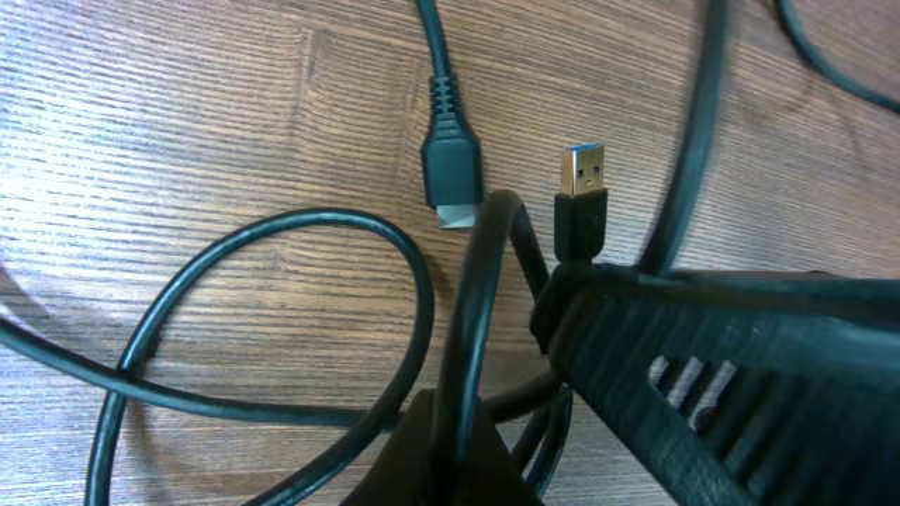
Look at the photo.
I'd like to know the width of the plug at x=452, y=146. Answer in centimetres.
2.1 cm.
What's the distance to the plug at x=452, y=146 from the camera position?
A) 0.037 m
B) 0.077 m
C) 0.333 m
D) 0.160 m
D
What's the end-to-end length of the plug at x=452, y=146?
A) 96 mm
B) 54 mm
B
